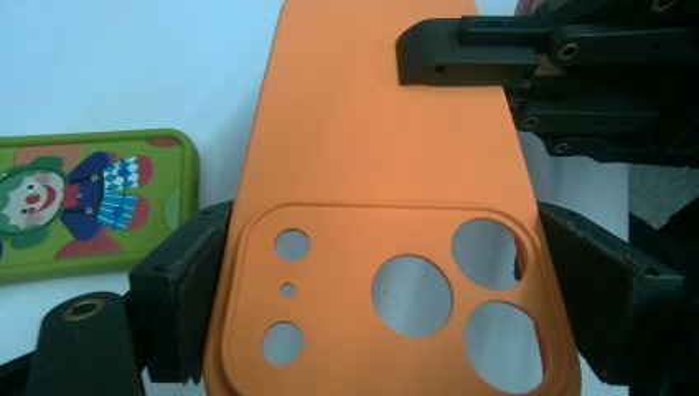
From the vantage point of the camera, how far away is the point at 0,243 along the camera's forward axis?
0.160m

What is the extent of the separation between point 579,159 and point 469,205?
0.216m

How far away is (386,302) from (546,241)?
0.380 ft

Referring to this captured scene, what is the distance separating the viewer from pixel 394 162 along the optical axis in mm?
85

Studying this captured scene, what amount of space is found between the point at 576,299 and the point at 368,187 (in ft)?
0.163

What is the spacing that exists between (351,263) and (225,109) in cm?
18.2

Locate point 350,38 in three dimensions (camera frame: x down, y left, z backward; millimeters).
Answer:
(-46, 0, -103)

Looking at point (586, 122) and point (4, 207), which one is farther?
point (4, 207)

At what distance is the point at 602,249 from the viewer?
0.067 meters

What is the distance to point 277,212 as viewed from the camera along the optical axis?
3.12 inches

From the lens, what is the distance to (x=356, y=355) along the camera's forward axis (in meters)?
0.068

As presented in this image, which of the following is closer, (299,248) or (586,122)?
(586,122)

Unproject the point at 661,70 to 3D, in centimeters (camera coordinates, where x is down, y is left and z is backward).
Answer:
(-4.5, -10.9, -12.4)

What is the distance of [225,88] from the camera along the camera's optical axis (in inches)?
9.12

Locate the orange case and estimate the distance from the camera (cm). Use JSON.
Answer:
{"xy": [370, 165], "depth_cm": 8.5}

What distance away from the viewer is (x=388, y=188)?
0.082 meters

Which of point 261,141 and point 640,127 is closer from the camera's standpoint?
point 261,141

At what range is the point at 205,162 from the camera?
8.08 inches
